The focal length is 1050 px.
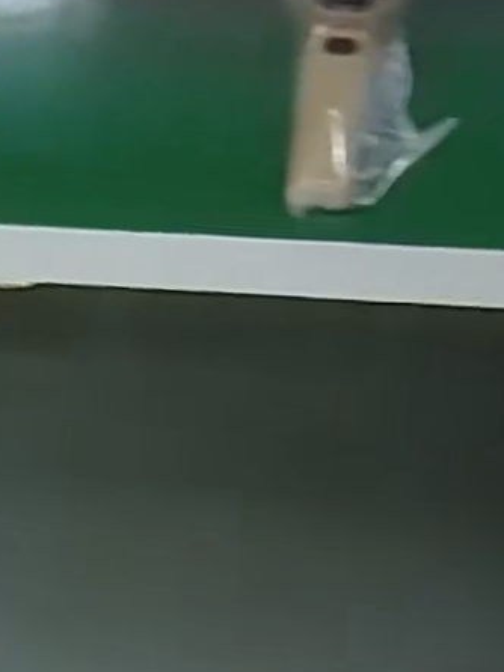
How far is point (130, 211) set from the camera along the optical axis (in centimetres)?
85.8

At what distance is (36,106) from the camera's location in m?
0.826

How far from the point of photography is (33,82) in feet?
2.692

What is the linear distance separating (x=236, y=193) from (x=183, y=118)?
0.240ft

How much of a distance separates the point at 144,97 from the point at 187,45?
2.06 inches

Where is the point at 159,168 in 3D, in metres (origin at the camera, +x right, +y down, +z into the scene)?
(-0.076, -0.136, 0.851)

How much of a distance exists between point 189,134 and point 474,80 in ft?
0.730

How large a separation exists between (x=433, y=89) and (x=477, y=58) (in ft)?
0.130

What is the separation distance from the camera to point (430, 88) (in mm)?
831

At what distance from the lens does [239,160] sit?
846mm

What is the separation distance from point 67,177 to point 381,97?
1.097 ft

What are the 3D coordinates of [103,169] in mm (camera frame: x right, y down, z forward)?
(-121, -135, 848)

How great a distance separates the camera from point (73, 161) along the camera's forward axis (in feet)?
2.768

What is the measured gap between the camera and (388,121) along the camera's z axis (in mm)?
589

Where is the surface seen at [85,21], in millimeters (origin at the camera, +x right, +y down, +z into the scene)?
(-130, -244, 814)

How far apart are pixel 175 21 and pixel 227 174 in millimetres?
124

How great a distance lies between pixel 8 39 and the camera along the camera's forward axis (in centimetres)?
80.6

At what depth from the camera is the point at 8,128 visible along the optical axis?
825 mm
